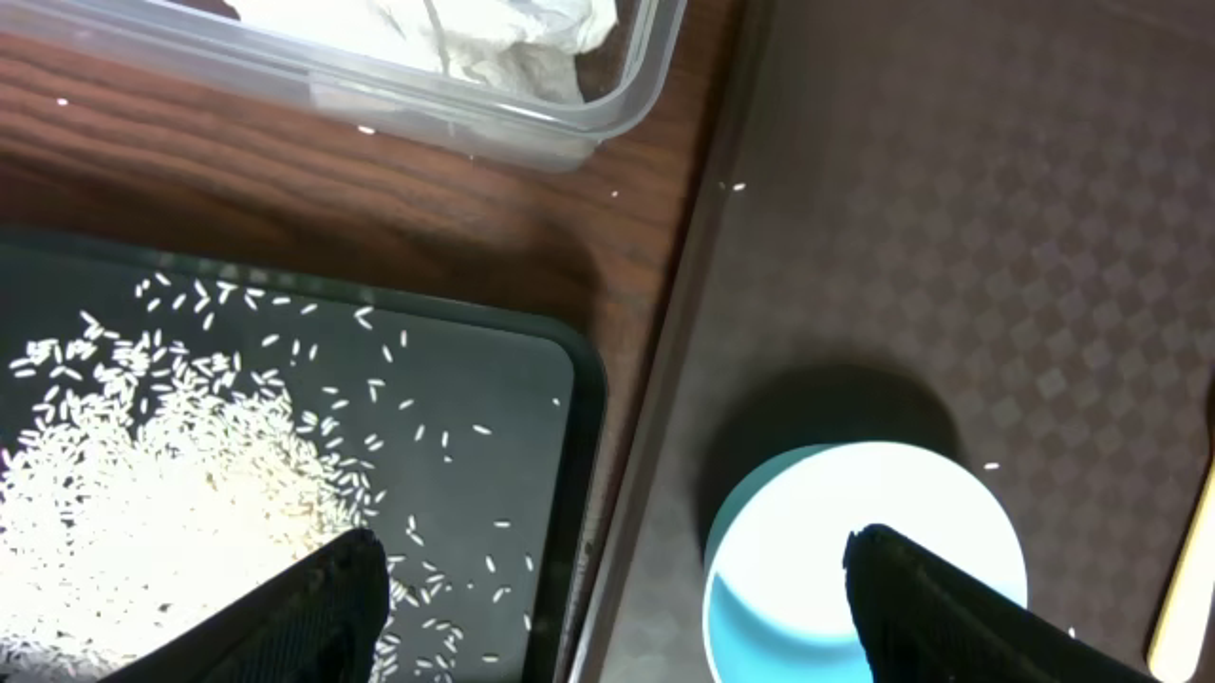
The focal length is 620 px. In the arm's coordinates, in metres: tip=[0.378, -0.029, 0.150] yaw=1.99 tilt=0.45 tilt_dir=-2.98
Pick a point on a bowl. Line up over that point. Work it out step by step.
Bowl: at (828, 490)
Where the gripper would land: (564, 415)
Gap right in the image ~ 0.112 m
Gap up in the image ~ -0.032 m
Image right, in the arm's axes = (cos(yaw), sin(yaw)) = (cos(1.99), sin(1.99)) = (-0.407, 0.913)
Image up, in the arm's axes = (-sin(yaw), cos(yaw)) = (-0.913, -0.407)
Move = gap right * image right + gap up * image up = 0.112 * (-0.407, 0.913) + (-0.032) * (-0.913, -0.407) = (-0.016, 0.115) m
Goal = tip + move = (0.378, -0.029) + (-0.016, 0.115) = (0.362, 0.086) m
Length of the move = sqrt((-0.016)**2 + 0.115**2) = 0.116 m
Lined up before the move (within 0.02 m)? 0.116 >= 0.02, so no
